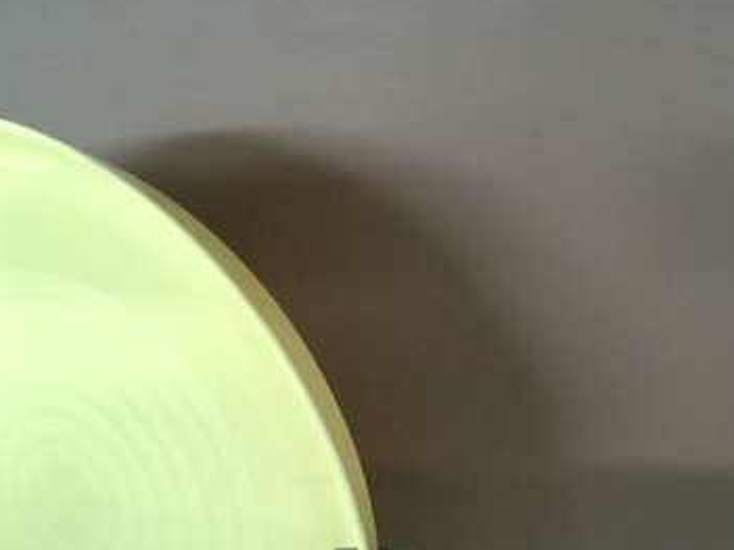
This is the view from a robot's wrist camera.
> Is it more than 30 centimeters from the camera to the spot at (82, 461)? Yes or no?
No
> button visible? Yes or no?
No
> How far back from the lens is the yellow plate near (32, 454)? I need it in centimeters.
Around 21 centimeters
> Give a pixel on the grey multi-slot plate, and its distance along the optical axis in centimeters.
Not visible
